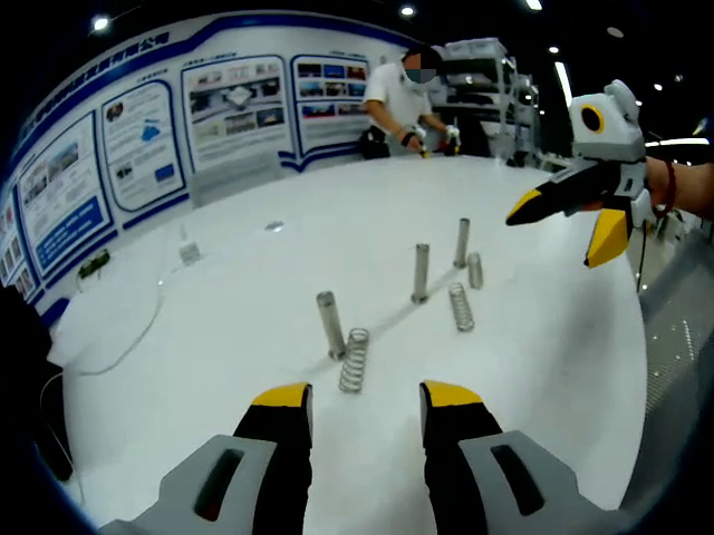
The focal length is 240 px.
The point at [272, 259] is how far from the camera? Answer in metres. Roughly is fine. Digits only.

0.32

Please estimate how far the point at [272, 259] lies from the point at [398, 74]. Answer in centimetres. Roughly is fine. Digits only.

143

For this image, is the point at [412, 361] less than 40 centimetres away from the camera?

yes

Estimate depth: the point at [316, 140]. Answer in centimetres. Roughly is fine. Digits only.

209

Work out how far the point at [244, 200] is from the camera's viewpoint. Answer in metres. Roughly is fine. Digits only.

0.71

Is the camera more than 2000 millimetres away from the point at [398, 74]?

no

